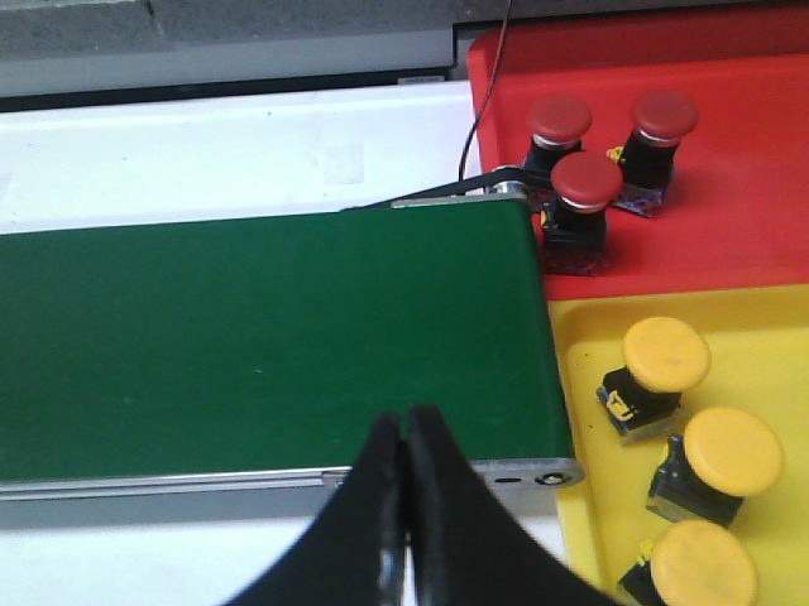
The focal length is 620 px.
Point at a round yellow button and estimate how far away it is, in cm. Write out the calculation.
Position in the image: (735, 453)
Opposite edges: (703, 480), (761, 422)
Apparent span = √((761 − 703)² + (480 − 422)²) = 82 px
Real span ≈ 3.5 cm
Depth = focal length × real span ÷ apparent span = 620 × 3.5 ÷ 82 = 26.5 cm
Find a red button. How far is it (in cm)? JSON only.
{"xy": [666, 114], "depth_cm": 36.0}
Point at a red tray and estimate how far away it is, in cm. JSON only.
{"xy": [731, 226], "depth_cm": 40.5}
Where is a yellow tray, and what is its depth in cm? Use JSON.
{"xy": [754, 328], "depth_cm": 36.1}
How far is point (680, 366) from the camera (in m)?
0.28
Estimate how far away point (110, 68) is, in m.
0.51
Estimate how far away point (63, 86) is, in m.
0.53
